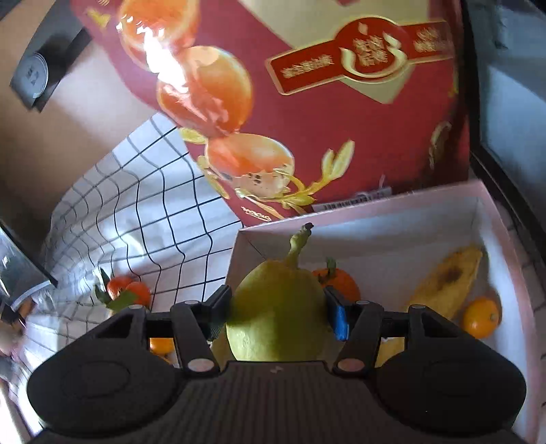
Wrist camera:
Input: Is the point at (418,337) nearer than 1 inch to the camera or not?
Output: no
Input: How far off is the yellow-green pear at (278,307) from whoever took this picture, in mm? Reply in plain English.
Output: The yellow-green pear at (278,307) is at a depth of 105 millimetres.
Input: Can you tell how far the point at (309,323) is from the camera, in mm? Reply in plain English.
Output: The z-distance from the camera to the point at (309,323) is 107 millimetres.
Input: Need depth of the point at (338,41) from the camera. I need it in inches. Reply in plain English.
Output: The point at (338,41) lies at roughly 4.3 inches from the camera.
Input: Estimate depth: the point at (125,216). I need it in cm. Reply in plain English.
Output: The range from the camera to the point at (125,216) is 32.1 centimetres.
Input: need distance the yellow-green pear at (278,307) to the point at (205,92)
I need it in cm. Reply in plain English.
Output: Measured point to point, the yellow-green pear at (278,307) and the point at (205,92) are 14.2 centimetres apart.
